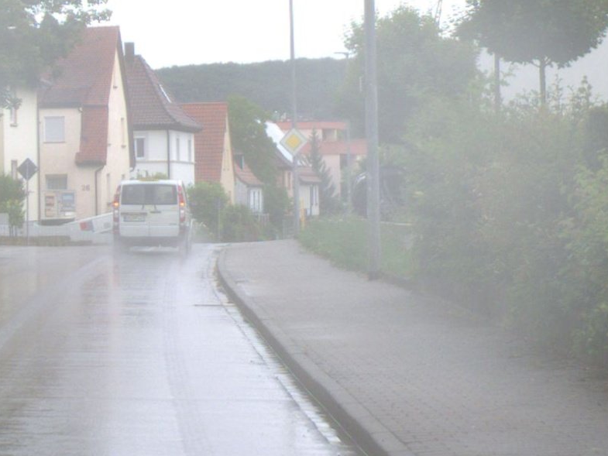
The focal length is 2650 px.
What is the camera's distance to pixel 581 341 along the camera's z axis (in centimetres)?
2070

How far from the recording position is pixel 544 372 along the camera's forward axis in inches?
731

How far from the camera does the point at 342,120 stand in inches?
2872

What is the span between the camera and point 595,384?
17642 mm

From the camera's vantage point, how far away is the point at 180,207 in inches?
2533
